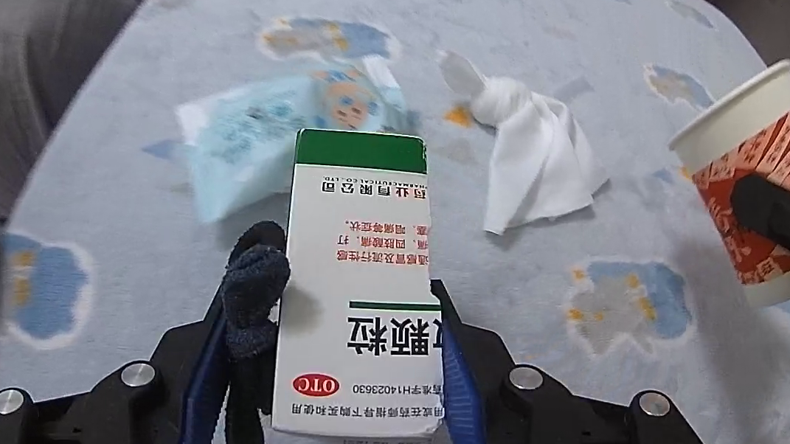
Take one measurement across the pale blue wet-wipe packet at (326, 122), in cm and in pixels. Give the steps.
Actual size ≈ 11.1 cm
Edges: (188, 166), (404, 98)
Apparent size = sqrt((404 - 188)^2 + (166 - 98)^2) = 226 px
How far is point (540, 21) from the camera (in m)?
0.326
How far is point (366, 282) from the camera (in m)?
0.104
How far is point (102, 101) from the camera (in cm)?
24.3
